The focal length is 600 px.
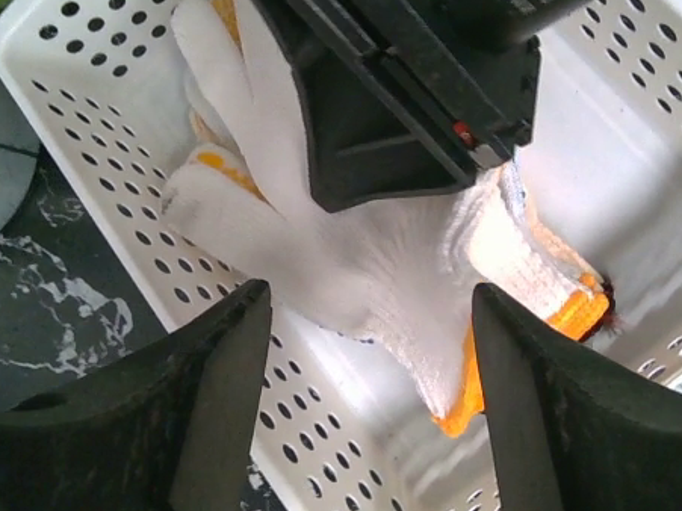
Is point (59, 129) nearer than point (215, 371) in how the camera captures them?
No

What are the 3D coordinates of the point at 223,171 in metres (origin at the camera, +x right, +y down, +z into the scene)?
(-0.051, -0.037, 0.260)

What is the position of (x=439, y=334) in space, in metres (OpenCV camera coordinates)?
(0.037, 0.030, 0.224)

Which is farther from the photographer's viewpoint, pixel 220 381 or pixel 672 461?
pixel 220 381

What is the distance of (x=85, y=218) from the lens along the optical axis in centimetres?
34.2

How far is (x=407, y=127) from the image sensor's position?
16.8 centimetres

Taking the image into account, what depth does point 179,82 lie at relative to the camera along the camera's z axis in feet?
1.05

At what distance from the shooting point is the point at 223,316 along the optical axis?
11.7 cm

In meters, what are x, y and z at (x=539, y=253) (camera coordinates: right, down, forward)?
(0.072, -0.001, 0.212)

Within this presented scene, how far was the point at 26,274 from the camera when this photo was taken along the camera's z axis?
1.157ft

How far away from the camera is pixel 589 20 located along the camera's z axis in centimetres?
23.3

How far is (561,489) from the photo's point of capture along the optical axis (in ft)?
0.26

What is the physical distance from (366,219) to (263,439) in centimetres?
9.0

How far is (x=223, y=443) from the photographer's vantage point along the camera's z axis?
108mm

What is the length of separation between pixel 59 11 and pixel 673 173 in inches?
10.82

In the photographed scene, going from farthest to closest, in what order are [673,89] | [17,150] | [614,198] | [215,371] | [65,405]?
1. [17,150]
2. [614,198]
3. [673,89]
4. [215,371]
5. [65,405]

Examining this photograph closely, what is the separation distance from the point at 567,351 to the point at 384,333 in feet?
0.48

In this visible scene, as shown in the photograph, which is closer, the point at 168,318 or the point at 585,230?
the point at 168,318

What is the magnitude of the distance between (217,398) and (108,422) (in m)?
0.04

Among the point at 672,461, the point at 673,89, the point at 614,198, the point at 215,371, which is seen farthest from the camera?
the point at 614,198

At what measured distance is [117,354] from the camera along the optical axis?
13.07 inches

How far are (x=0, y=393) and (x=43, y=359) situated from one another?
3.5cm

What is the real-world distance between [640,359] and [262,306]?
0.576 ft
